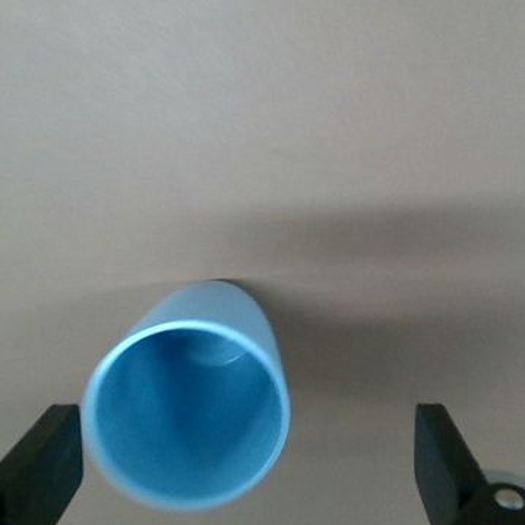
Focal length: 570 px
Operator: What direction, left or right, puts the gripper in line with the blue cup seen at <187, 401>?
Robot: left
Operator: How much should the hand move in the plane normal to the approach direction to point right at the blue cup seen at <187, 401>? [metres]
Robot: left by 0.038, then down by 0.045
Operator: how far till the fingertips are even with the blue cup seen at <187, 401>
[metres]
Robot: 0.109
